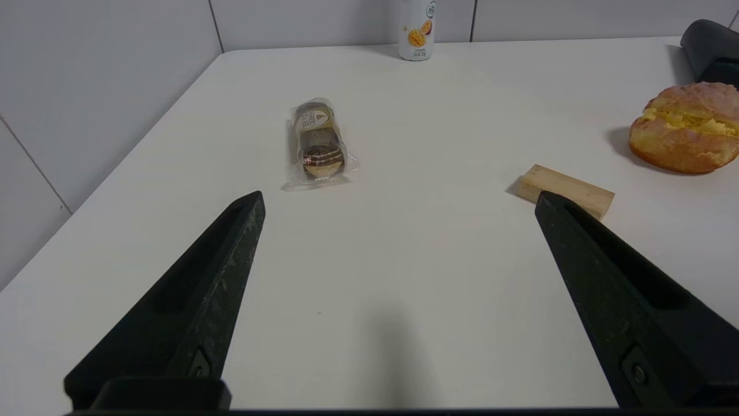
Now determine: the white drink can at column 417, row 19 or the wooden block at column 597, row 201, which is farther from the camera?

The white drink can

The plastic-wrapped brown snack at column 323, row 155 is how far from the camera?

Roughly 30.0cm

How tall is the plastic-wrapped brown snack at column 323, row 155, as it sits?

Roughly 3.5cm

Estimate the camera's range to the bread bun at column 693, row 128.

Roughly 28.7cm

